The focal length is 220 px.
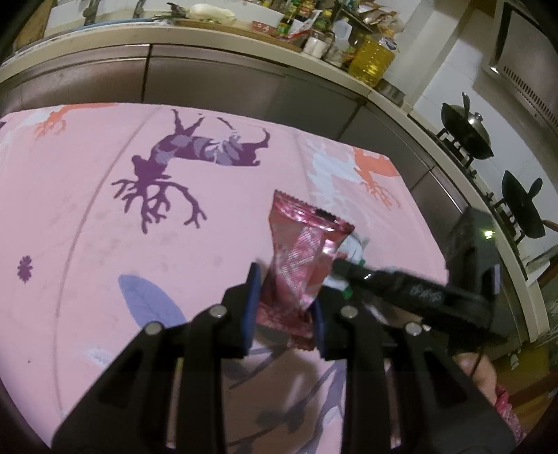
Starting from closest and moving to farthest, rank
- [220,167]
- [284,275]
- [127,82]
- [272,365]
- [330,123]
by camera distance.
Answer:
[284,275] < [272,365] < [220,167] < [127,82] < [330,123]

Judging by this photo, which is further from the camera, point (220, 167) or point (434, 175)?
point (434, 175)

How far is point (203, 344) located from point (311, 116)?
2.522ft

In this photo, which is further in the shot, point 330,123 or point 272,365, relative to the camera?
point 330,123

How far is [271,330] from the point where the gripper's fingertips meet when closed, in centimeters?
6.0

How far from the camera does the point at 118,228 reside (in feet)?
0.489

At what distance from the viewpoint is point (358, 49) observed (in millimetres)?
732

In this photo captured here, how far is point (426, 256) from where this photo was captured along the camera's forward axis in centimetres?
31.4

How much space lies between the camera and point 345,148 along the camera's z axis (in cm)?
42.3

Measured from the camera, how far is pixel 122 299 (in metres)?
0.121

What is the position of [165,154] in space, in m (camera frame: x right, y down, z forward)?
(-0.139, -0.080, 0.221)

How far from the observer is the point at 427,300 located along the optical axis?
0.356 ft

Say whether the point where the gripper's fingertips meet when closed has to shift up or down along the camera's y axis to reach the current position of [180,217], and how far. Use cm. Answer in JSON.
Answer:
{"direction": "up", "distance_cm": 3.9}

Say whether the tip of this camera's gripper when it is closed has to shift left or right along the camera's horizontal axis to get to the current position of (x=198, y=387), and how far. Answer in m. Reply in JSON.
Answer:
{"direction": "left", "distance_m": 0.023}

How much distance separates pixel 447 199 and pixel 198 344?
732 mm

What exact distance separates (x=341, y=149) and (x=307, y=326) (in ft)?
1.270

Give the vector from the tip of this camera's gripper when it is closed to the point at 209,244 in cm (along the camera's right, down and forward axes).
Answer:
(-6.4, -1.5, 5.1)

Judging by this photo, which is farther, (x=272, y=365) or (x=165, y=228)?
(x=165, y=228)

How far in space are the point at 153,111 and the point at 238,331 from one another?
34.4 cm

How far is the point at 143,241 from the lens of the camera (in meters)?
0.155

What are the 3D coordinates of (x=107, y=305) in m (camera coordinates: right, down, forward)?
(-0.131, 0.063, 0.112)

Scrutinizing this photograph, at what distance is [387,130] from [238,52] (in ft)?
1.853

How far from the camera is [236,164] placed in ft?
0.843

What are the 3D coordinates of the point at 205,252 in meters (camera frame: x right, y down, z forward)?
(-0.066, 0.027, 0.176)

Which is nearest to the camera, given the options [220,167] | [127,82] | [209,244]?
[209,244]

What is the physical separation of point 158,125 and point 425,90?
1.344m

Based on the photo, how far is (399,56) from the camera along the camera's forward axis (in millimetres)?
834
